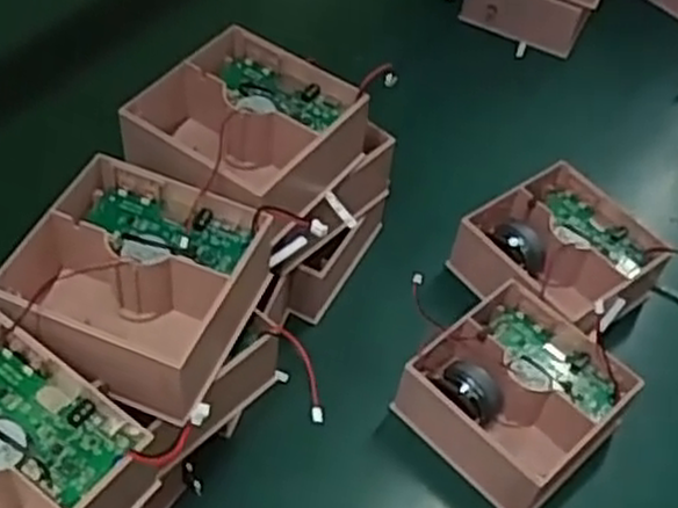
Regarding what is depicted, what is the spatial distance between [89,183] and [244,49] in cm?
13.5

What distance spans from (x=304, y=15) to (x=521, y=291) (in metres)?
0.341

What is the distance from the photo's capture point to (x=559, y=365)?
553mm

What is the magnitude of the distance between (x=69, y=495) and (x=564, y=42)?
0.592m

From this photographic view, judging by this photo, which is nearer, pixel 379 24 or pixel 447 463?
pixel 447 463

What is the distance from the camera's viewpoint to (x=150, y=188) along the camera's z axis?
463mm

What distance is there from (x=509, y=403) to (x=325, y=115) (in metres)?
0.202

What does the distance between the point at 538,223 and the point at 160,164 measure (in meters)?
0.258

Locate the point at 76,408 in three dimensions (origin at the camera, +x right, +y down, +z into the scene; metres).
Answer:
(-0.112, 0.066, 0.385)

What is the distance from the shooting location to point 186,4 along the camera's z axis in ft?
2.693

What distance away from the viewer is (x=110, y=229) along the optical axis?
455mm

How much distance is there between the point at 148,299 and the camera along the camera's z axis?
441 millimetres

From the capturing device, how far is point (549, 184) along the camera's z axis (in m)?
0.637

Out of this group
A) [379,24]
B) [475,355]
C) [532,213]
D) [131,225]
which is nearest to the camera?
[131,225]

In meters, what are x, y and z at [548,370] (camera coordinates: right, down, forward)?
(0.125, 0.070, 0.551)

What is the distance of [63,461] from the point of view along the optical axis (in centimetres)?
37.2

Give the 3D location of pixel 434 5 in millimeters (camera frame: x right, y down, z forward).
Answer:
(84, -219, 806)

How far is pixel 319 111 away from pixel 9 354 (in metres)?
0.223

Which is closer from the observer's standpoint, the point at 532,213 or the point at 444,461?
the point at 444,461

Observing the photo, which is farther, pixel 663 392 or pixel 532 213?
pixel 663 392

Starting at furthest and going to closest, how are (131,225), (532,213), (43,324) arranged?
(532,213)
(131,225)
(43,324)

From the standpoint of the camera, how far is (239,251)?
45.3cm

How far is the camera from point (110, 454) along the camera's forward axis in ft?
1.227
